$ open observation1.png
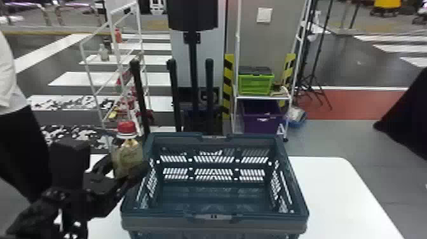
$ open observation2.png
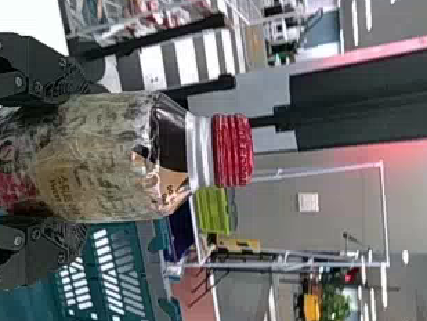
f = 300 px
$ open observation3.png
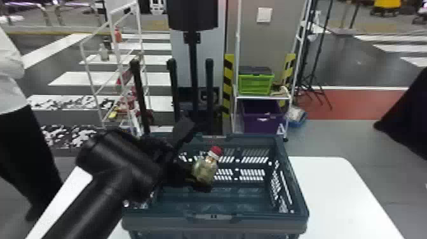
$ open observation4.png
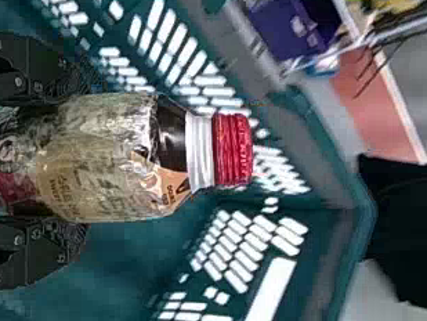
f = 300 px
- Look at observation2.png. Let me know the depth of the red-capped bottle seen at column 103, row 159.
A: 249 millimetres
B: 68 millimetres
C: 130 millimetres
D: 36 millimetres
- C
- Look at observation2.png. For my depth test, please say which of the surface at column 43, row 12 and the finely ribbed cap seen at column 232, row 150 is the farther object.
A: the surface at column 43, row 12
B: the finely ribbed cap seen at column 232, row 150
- A
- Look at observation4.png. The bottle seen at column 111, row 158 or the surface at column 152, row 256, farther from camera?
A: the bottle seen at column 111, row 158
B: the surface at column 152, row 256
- B
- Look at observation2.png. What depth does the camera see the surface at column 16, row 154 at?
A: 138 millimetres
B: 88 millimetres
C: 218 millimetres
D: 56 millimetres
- A
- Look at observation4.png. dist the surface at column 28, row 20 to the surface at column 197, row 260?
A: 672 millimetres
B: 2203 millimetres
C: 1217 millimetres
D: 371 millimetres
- D
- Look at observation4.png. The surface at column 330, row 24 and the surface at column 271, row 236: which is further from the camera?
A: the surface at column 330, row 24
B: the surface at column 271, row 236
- A
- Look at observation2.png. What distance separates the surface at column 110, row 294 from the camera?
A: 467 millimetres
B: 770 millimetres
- A
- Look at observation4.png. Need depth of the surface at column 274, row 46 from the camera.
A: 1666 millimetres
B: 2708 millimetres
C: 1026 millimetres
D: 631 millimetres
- A
